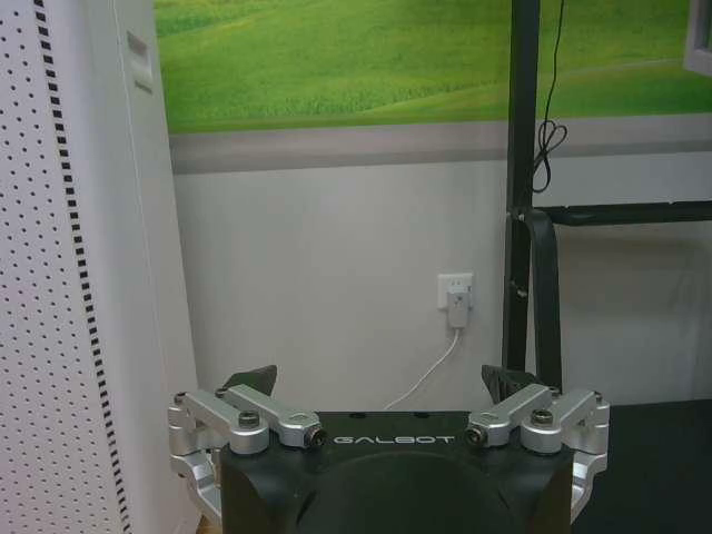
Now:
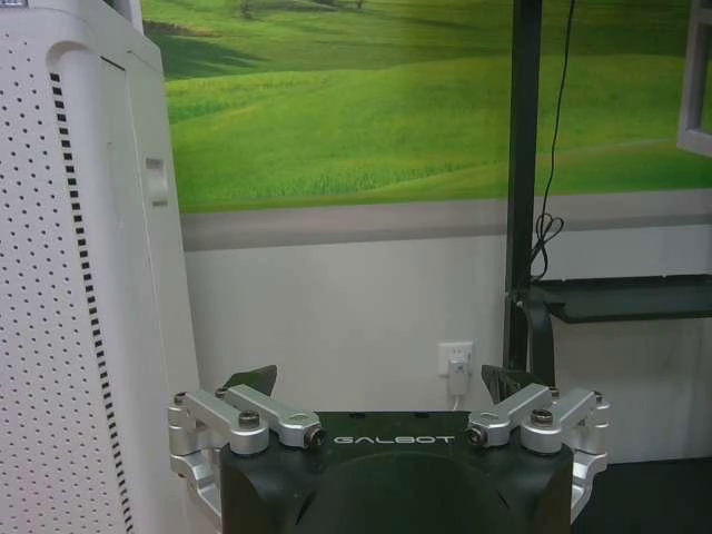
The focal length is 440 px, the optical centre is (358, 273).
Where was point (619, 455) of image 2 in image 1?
[622, 396]
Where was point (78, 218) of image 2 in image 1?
[49, 62]
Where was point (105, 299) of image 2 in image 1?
[80, 156]
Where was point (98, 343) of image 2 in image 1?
[72, 204]
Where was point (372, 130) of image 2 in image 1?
[368, 47]
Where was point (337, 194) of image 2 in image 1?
[332, 114]
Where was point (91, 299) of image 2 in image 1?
[65, 155]
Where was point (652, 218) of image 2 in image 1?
[657, 144]
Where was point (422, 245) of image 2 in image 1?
[420, 170]
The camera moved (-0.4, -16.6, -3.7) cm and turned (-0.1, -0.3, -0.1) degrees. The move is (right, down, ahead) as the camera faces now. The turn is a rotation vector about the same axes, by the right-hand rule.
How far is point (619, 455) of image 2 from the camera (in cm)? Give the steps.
In image 1: (622, 396)
Lens distortion: small
Corrected for the turn = (622, 396) rotated by (0.1, 0.3, 0.1) degrees = (625, 396)
Disparity in y = 396 - 455 = -59 px
Pixels from centre = 396 - 273 = 123 px
Depth = (focal length * move down - pixels from centre * move ahead) / disparity = (440 * (-16.6) - 123 * (-3.7)) / (-59) = (-7304 - (-455.1)) / (-59) = -6848.9 / (-59) = 116.1 cm
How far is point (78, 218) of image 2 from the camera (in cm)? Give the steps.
In image 1: (49, 62)
Lens distortion: small
Corrected for the turn = (49, 62) rotated by (0.1, 0.3, 0.1) degrees = (53, 61)
Disparity in y = 61 - 218 = -157 px
Pixels from centre = 61 - 273 = -212 px
Depth = (focal length * move down - pixels from centre * move ahead) / disparity = (440 * (-16.6) - (-212) * (-3.7)) / (-157) = (-7304 - 784.4) / (-157) = -8088.4 / (-157) = 51.5 cm
